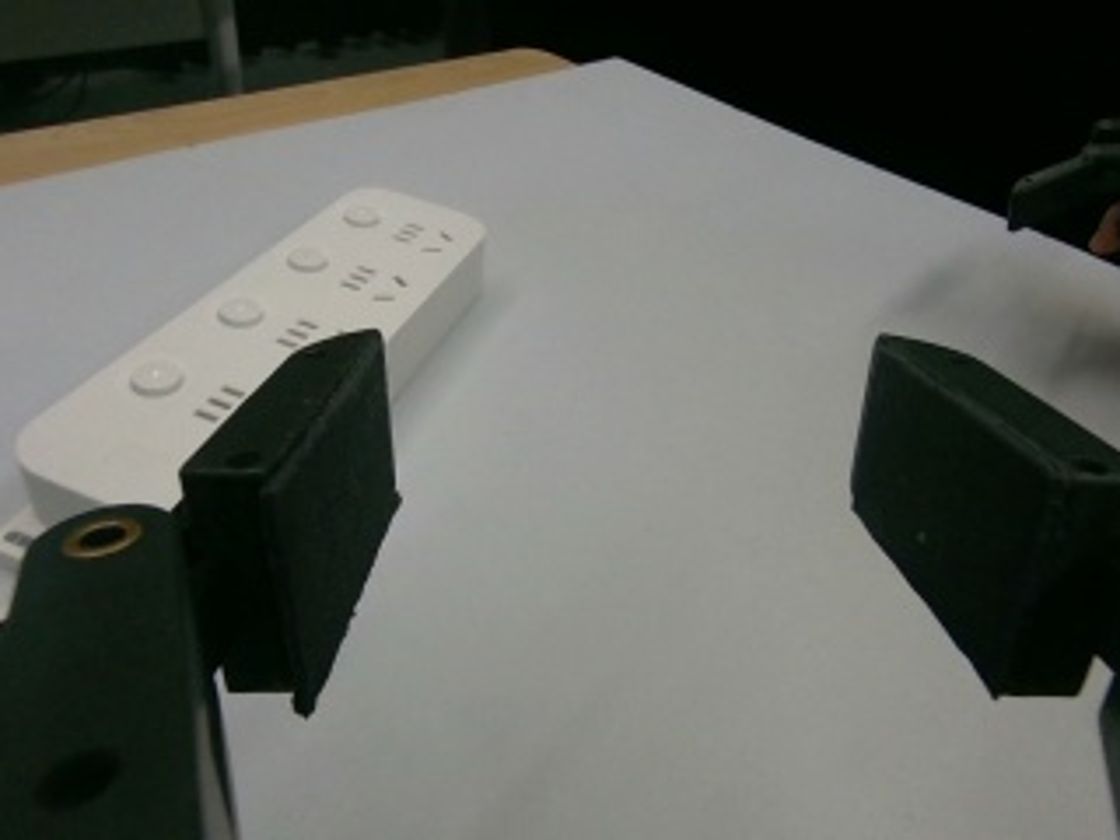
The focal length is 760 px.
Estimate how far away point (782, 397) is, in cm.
33.7
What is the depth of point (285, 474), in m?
0.075
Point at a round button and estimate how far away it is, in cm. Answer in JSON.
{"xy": [155, 379], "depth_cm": 23.2}
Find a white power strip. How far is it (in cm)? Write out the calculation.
Position in the image: (376, 267)
Edge pixels: (5, 556), (474, 220)
Size in pixels = sqrt((474 - 5)**2 + (556 - 220)**2) = 577 px
True size ~ 21.5 cm
Depth = focal length * true size / size in pixels = 760 * 21.5 / 577 = 28.3 cm
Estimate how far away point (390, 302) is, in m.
0.288
